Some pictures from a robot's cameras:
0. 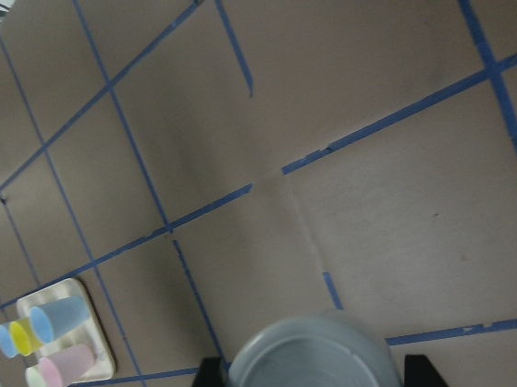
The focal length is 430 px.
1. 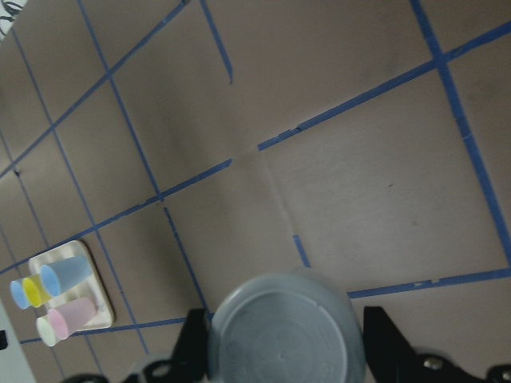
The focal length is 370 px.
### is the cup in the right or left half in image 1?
left

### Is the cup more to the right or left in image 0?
left

